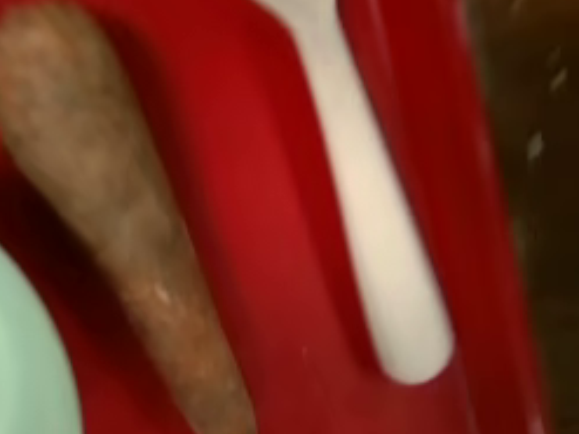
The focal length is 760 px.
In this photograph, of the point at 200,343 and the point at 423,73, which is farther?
the point at 423,73

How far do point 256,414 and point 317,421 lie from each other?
0.018 meters

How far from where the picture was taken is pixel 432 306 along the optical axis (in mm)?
220

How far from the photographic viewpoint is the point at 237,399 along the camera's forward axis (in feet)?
0.639

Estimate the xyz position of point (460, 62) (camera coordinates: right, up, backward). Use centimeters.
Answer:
(4.2, 3.9, -21.1)

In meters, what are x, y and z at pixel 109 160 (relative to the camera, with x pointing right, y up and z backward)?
(-0.040, 0.013, -0.167)

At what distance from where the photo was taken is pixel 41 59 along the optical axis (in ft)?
0.516

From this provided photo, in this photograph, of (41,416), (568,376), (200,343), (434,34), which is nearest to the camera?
(41,416)

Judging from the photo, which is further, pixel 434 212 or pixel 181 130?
pixel 434 212

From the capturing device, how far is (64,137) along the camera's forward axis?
6.38 inches

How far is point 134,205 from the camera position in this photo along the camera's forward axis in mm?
172

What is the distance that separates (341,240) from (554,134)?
0.074 metres

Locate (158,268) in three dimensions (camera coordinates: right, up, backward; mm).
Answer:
(-31, -12, -178)

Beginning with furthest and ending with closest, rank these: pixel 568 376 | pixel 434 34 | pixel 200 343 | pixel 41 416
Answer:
pixel 568 376 → pixel 434 34 → pixel 200 343 → pixel 41 416

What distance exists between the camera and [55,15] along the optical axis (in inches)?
6.28

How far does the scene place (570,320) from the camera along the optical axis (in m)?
0.248

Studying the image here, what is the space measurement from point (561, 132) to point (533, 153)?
0.035ft

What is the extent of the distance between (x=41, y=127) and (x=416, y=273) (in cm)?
10.9

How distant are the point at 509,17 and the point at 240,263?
0.105 meters

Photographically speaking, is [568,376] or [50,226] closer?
[50,226]

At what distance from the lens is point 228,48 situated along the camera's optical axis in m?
0.202

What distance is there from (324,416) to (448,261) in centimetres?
5.6

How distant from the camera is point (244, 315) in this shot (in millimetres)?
209
